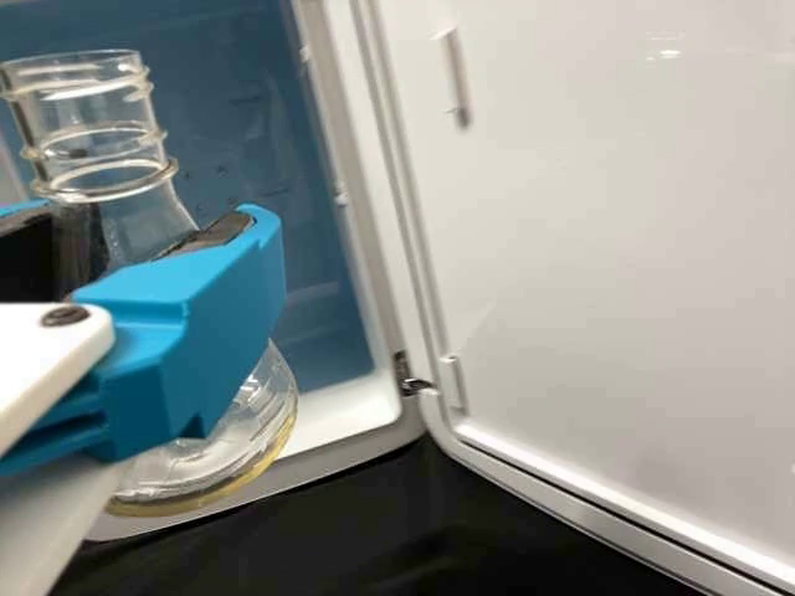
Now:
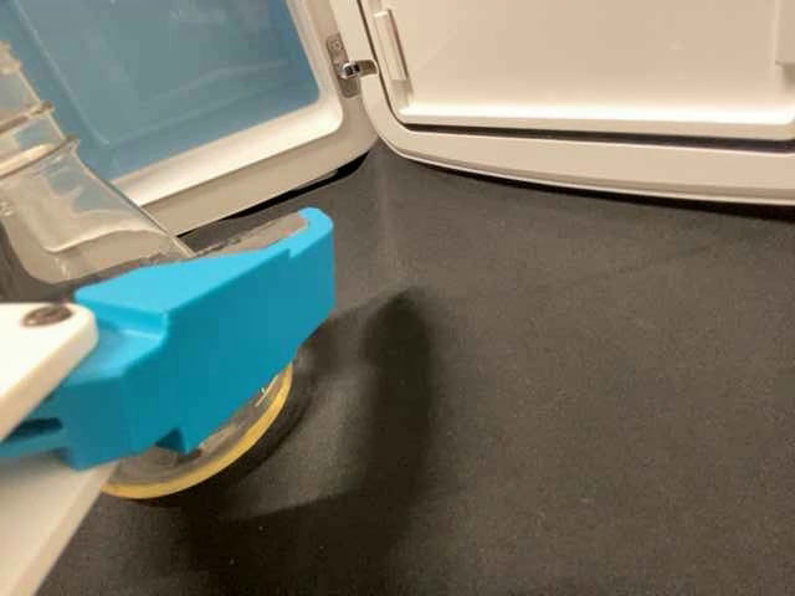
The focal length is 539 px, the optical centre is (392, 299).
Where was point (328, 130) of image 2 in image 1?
[385, 421]
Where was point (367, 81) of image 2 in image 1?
[426, 394]
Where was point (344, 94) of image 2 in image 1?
[403, 393]
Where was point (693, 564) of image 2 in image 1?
out of view
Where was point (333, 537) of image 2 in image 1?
out of view
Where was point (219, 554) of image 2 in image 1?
out of view
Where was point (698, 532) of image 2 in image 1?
out of view
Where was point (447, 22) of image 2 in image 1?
[505, 388]
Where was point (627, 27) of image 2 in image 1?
[667, 461]
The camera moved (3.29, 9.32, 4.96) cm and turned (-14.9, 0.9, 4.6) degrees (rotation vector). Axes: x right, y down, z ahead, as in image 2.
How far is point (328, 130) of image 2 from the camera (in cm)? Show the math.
Same point in image 1: (385, 421)
Lens distortion: small
With the camera's turn undone = (385, 421) rotated by (14.9, -0.9, -4.6) degrees = (381, 279)
Parallax in y = 279 - 130 = 149 px
Pixels from centre = 279 - 299 = -20 px
Depth = (focal length * move down - pixels from centre * move ahead) / parallax = (539 * 9.32 - (-20) * 4.96) / 149 = (5023.48 - (-99.2)) / 149 = 5122.68 / 149 = 34.4 cm
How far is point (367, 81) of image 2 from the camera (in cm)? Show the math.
Same point in image 1: (426, 394)
Lens distortion: small
With the camera's turn undone = (426, 394) rotated by (14.9, -0.9, -4.6) degrees = (419, 250)
Parallax in y = 250 - 81 = 169 px
Pixels from centre = 250 - 299 = -49 px
Depth = (focal length * move down - pixels from centre * move ahead) / parallax = (539 * 9.32 - (-49) * 4.96) / 169 = (5023.48 - (-243.04)) / 169 = 5266.52 / 169 = 31.2 cm
